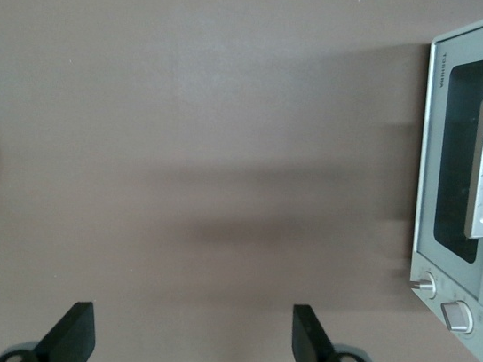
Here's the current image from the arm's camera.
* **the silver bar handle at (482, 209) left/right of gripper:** right
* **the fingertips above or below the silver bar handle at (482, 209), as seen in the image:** below
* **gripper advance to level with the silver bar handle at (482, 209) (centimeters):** 17.5
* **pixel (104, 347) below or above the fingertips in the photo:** below
